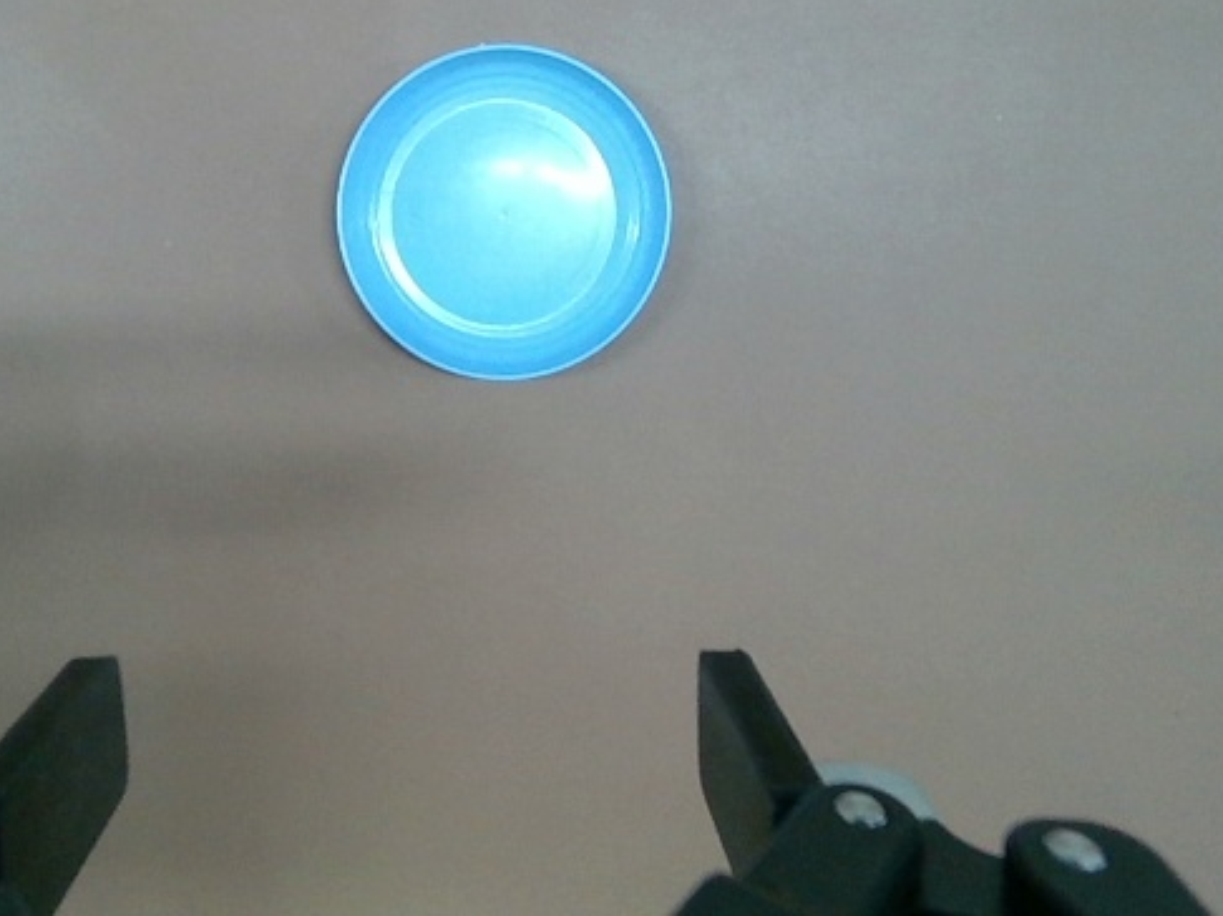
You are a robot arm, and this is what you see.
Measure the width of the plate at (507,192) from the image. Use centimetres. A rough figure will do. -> 20 centimetres or so.
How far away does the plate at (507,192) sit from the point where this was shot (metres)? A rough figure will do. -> Its depth is about 0.59 metres.
